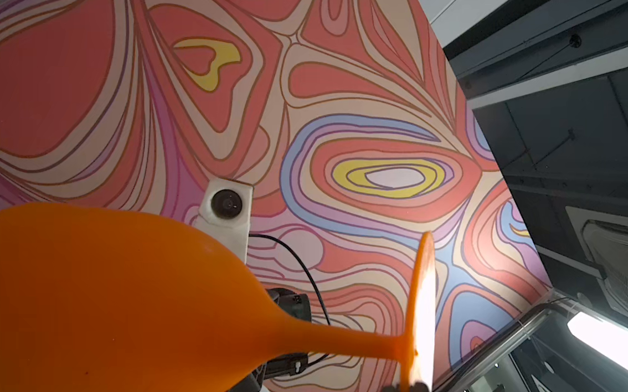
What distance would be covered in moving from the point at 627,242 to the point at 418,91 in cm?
222.1

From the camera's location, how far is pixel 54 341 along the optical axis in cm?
13.6

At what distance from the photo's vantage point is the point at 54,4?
707mm

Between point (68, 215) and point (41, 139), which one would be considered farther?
point (41, 139)

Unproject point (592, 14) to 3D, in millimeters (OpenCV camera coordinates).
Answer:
(1744, -1078, 2020)

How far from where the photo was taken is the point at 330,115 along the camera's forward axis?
0.730 metres

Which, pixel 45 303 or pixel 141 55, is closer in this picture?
pixel 45 303

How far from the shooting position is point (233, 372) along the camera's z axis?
0.462 feet

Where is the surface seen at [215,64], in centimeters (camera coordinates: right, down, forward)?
(-16.4, -22.0, 72.0)

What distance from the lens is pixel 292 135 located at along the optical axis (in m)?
0.732

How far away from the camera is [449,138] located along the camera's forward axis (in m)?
0.739

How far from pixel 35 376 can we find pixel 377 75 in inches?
26.95

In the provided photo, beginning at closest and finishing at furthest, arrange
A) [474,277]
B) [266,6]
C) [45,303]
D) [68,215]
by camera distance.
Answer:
[45,303], [68,215], [266,6], [474,277]

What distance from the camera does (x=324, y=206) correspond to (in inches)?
29.39

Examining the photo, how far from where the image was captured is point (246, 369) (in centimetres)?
14.2

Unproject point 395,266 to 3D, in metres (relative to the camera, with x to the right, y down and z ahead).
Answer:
(0.176, 0.140, 0.767)

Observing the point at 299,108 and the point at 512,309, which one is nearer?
the point at 299,108

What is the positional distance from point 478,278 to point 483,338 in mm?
143

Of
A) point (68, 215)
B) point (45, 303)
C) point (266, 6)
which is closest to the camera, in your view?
point (45, 303)

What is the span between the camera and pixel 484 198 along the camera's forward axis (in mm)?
757

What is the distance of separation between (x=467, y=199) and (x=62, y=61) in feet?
2.500

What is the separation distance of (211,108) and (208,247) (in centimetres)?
61.0

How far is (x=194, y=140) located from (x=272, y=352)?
2.091 feet
